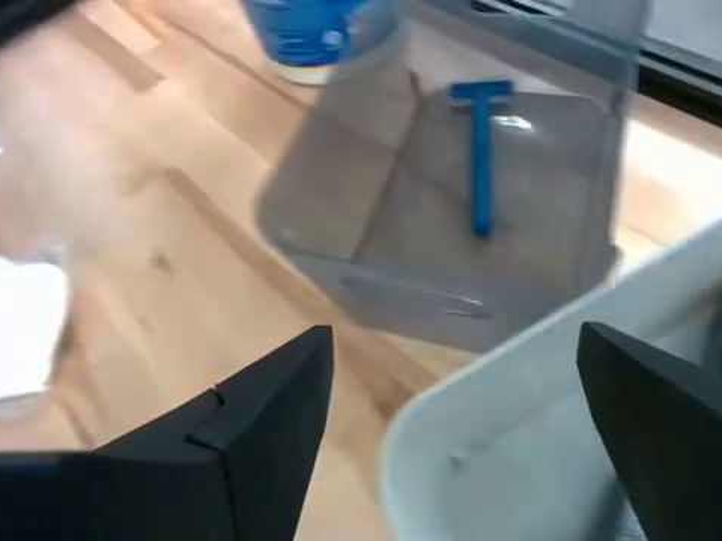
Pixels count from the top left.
Q: I'm trying to aim at the white bin located at (x=498, y=471) — tell me the sideways and up/down shift. [cm]
A: right 2.2, then down 9.5
